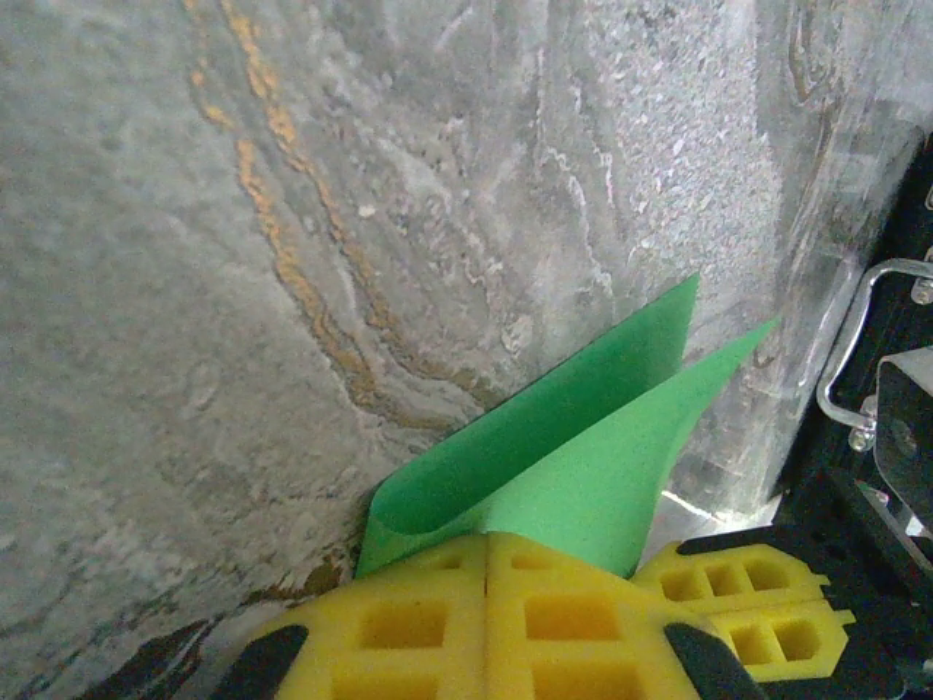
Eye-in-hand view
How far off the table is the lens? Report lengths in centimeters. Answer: 4.5
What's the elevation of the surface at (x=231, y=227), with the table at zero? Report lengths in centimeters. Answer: 0.0
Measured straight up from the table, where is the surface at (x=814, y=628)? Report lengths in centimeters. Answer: 4.8
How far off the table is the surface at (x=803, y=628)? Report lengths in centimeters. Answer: 4.6
